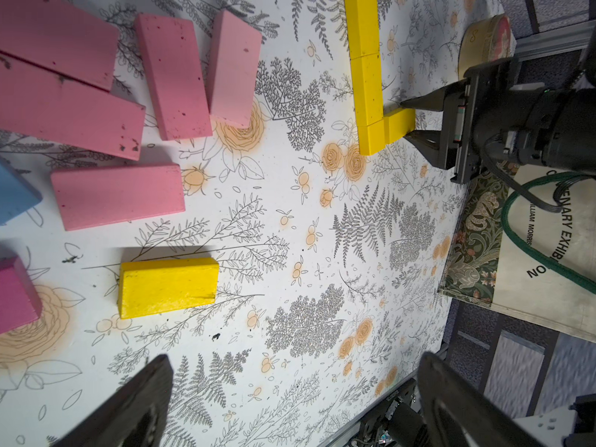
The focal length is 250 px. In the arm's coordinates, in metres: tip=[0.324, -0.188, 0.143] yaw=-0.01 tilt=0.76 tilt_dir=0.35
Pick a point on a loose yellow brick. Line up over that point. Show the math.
Loose yellow brick: pixel (168, 287)
Spot straight below the gripper: (188, 272)
Gap right in the image ≈ -0.013 m
Gap up in the image ≈ -0.006 m
Image right, in the arm's axes = (cos(yaw), sin(yaw)) = (cos(-0.01), sin(-0.01)) = (1.000, -0.010)
Image up, in the arm's axes = (-sin(yaw), cos(yaw)) = (0.010, 1.000)
Move = gap right × image right + gap up × image up = -0.013 × (1.000, -0.010) + (-0.006) × (0.010, 1.000) = (-0.013, -0.006) m
Target = tip + move = (0.324, -0.188) + (-0.013, -0.006) = (0.311, -0.194) m
Length of the move = √((-0.013)² + (-0.006)²) = 0.014 m
Lined up already (within 0.02 m)? 0.014 < 0.02, so yes
